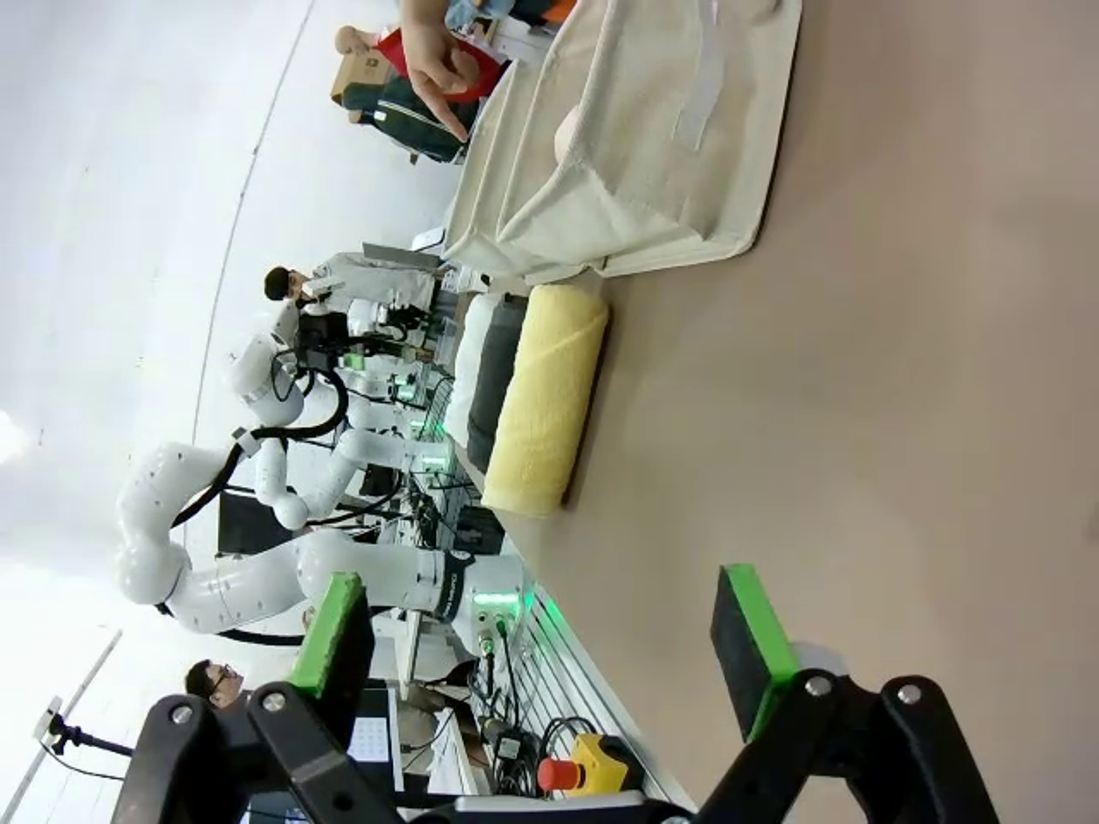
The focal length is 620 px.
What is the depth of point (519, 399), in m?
0.566
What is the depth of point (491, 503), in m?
0.575
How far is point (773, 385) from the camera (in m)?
0.334
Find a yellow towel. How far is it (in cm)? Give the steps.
Location: (543, 412)
Edges: (519, 512), (575, 289)
Span in the image = √((575 − 519)² + (512 − 289)²) = 230 px
Actual span ≈ 20.9 cm
Distance from the camera = focal length × actual span / span in the image = 620 × 20.9 / 230 = 56.3 cm
